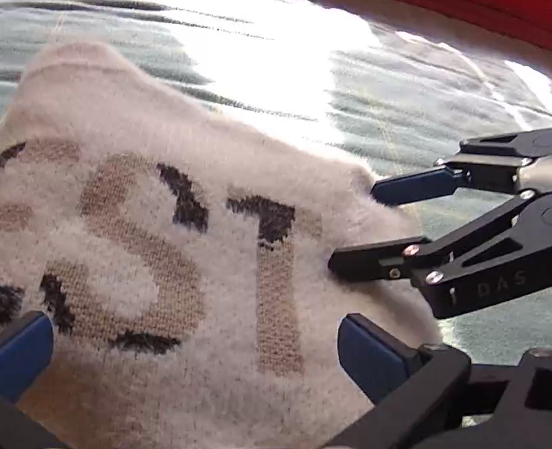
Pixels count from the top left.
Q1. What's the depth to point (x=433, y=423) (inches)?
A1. 3

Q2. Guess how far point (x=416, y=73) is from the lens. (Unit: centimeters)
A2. 56

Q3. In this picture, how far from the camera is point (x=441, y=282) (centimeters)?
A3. 17

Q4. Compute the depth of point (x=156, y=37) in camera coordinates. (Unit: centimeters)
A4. 42

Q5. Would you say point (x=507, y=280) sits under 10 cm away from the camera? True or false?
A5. false

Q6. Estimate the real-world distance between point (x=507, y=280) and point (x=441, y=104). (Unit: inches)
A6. 16

